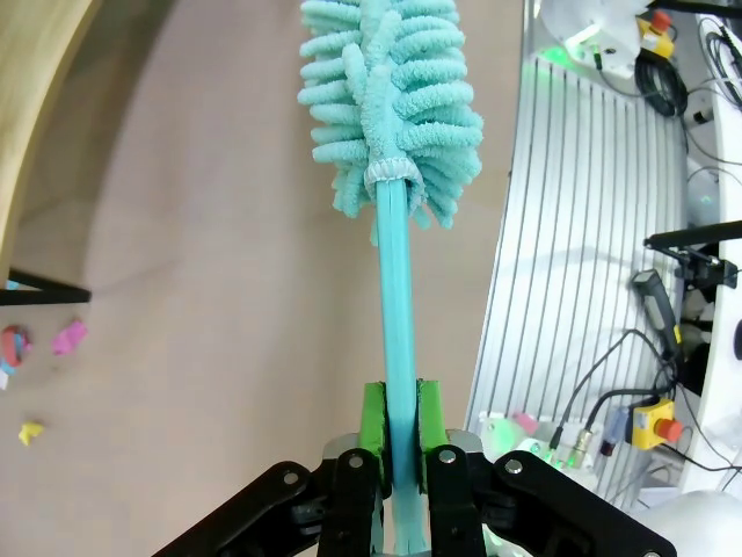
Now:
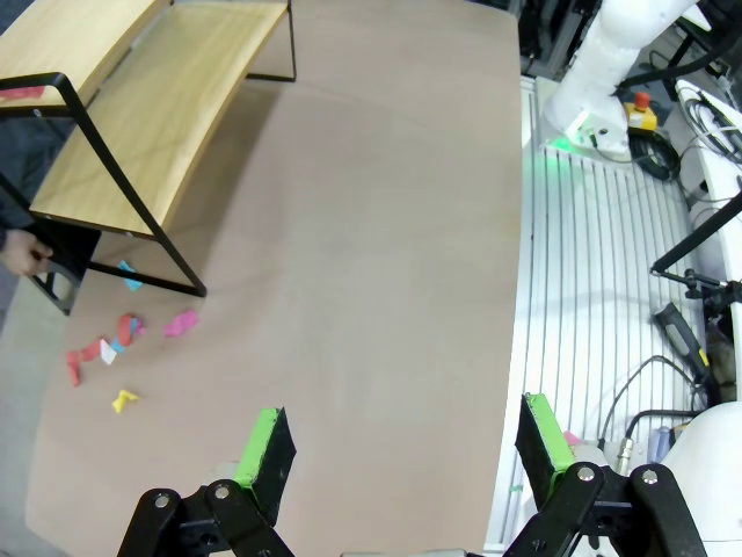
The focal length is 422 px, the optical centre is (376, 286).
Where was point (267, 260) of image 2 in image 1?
[161, 245]
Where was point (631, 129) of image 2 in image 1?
[642, 51]
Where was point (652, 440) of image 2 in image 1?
[608, 421]
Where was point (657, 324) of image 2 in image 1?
[636, 291]
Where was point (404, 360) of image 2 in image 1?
[342, 378]
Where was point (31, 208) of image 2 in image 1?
out of view
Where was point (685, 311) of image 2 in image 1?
[666, 276]
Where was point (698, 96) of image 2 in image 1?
[720, 32]
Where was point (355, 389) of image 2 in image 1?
[283, 415]
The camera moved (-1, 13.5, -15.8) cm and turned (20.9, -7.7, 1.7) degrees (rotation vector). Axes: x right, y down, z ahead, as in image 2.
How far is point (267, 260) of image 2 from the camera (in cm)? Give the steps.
Match in image 1: (161, 245)
Lens distortion: too large to triangulate
Depth by eye: about 53.0 cm
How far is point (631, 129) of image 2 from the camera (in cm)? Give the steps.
Match in image 1: (642, 51)
Lens distortion: too large to triangulate
Depth by eye: about 85.1 cm
